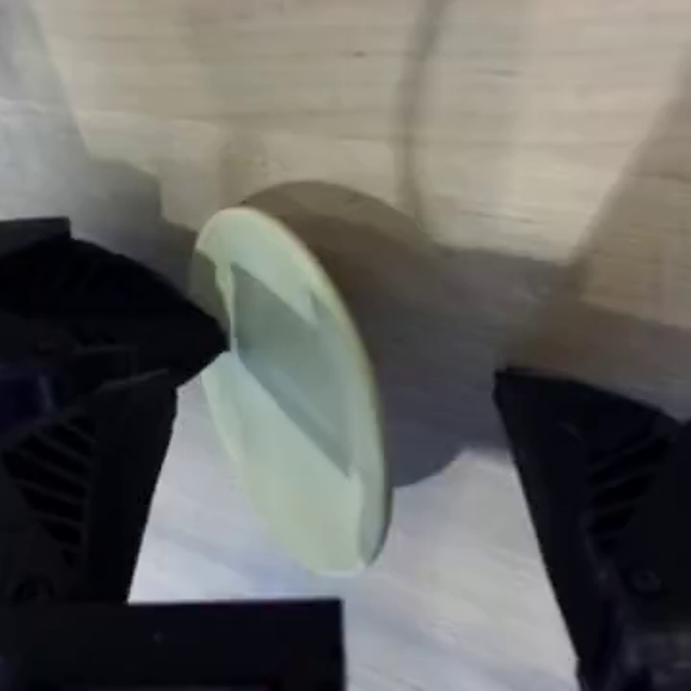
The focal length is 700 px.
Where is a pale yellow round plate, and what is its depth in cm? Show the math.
Position in the image: (290, 390)
Edge pixels: (231, 210), (352, 572)
Size in pixels = sqrt((352 - 231)**2 + (572 - 210)**2) = 382 px
Real size ~ 11.0 cm
Depth = focal length * real size / size in pixels = 700 * 11.0 / 382 = 20.2 cm
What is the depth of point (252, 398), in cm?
24.3
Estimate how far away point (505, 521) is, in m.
0.231
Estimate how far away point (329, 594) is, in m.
0.298
